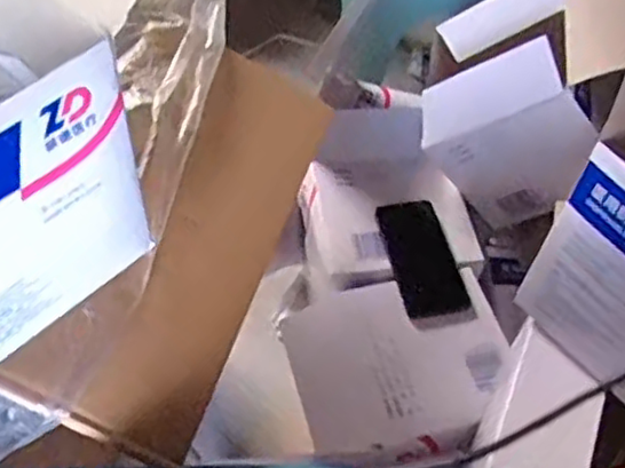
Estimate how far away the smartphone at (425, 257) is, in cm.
94.0
